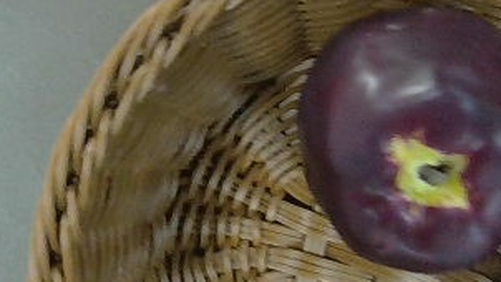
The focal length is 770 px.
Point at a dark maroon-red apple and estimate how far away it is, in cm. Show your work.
Position in the image: (427, 111)
Edge pixels: (427, 9), (427, 271)
Size in pixels = 271 − 9 = 262 px
True size ≈ 7.6 cm
Depth = focal length × true size / size in pixels = 770 × 7.6 / 262 = 22.3 cm
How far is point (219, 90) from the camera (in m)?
0.268
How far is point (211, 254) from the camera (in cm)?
29.2
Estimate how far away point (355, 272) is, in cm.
28.8
